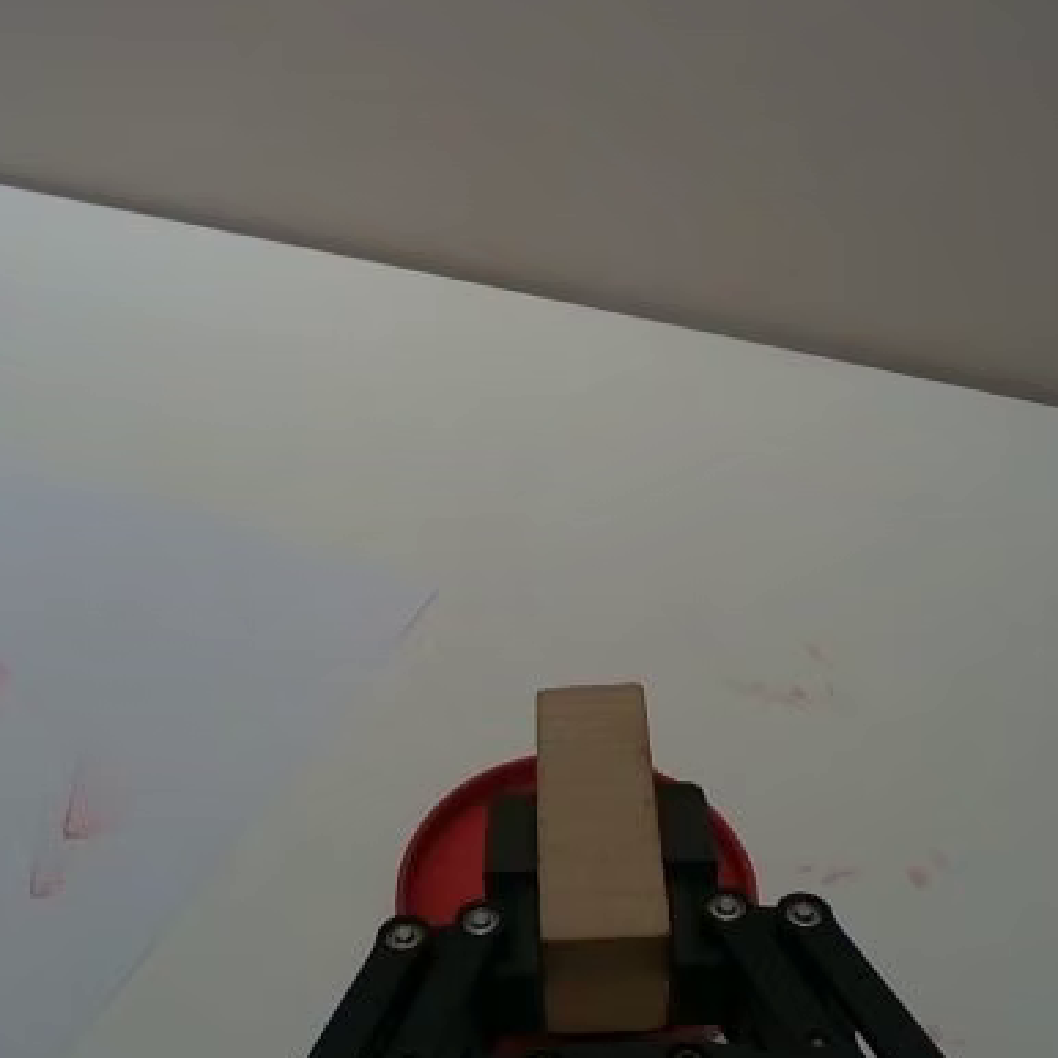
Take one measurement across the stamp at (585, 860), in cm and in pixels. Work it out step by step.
Actual span ≈ 1.8 cm
Edges: (538, 863), (664, 857)
Apparent span = √((664 − 538)² + (863 − 857)²) = 126 px
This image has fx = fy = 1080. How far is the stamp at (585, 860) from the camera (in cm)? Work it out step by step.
Distance from the camera = focal length × actual span / apparent span = 1080 × 1.8 / 126 = 15.4 cm
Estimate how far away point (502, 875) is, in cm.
15.2
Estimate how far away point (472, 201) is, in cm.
43.3
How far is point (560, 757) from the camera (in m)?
0.161
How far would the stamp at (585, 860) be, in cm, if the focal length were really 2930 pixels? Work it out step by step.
Distance from the camera = focal length × actual span / apparent span = 2930 × 1.8 / 126 = 41.9 cm
